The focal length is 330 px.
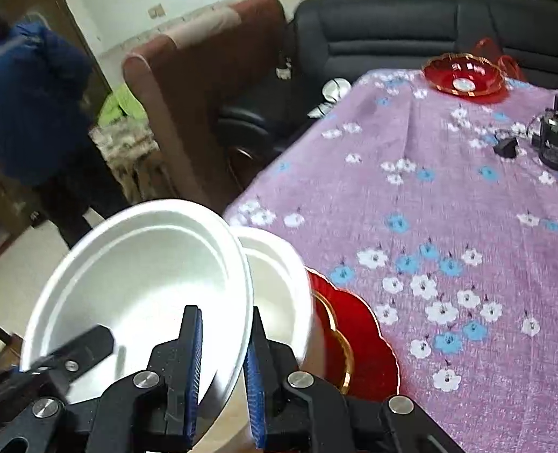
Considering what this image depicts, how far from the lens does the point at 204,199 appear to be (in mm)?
1477

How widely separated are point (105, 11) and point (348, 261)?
3.052 metres

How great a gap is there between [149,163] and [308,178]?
126.9 cm

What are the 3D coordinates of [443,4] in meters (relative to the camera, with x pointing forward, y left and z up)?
(1.026, -0.744, 0.907)

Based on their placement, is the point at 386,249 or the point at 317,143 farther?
the point at 317,143

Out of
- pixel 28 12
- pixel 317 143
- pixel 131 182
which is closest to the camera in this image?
pixel 317 143

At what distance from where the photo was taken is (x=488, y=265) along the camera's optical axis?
25.6 centimetres

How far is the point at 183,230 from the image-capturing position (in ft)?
0.495

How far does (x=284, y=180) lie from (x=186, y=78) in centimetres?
100.9

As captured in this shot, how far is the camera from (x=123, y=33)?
225.5 cm

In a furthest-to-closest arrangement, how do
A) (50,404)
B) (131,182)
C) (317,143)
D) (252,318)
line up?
1. (131,182)
2. (317,143)
3. (252,318)
4. (50,404)

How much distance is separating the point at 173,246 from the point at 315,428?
0.118 meters

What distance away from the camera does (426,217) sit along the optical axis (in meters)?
0.315

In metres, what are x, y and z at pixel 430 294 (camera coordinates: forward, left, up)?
(0.254, -0.130, -0.056)

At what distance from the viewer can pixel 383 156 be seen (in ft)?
1.329

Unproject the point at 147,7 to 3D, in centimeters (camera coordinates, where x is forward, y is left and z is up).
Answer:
(196.6, 91.8, 169.1)

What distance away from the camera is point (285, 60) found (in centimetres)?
151.1

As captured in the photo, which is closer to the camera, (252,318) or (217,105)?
(252,318)

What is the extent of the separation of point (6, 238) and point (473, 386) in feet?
10.774

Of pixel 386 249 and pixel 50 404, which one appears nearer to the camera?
pixel 50 404

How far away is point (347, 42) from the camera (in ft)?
4.373

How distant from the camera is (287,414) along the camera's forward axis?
0.236 feet

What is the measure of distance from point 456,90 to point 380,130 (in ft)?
0.678
